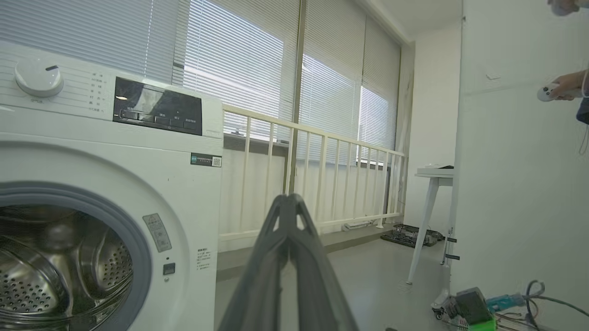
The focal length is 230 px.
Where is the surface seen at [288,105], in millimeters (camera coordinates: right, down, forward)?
(-41, -419, 1672)

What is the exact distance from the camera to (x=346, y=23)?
6.694 feet

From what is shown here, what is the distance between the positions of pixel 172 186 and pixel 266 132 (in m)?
1.093

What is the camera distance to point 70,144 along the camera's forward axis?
33.0cm

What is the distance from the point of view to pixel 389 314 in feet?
3.376

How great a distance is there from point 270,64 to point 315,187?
947 millimetres

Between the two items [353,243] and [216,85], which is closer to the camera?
[216,85]

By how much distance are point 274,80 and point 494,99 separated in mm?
1241

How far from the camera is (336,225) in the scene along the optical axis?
1859 millimetres

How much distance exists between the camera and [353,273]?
1.392 metres

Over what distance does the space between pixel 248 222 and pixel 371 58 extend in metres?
1.994

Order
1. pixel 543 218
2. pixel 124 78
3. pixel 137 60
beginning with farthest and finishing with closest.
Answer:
1. pixel 137 60
2. pixel 543 218
3. pixel 124 78

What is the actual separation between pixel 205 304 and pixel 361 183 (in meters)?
1.762

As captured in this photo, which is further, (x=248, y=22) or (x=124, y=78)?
(x=248, y=22)

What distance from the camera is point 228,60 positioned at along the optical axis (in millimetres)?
1407

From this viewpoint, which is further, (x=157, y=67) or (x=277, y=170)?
(x=277, y=170)

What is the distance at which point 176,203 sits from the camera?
431 mm

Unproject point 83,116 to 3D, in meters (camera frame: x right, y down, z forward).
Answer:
(-0.331, -0.072, 0.344)

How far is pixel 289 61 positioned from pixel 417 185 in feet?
5.912

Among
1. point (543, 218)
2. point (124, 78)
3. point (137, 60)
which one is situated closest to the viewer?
point (124, 78)

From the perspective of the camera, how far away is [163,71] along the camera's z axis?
122.2 cm

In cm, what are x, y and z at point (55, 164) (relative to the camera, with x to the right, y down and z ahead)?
(-35.1, 0.3, 32.0)

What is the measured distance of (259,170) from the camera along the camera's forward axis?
4.860 ft
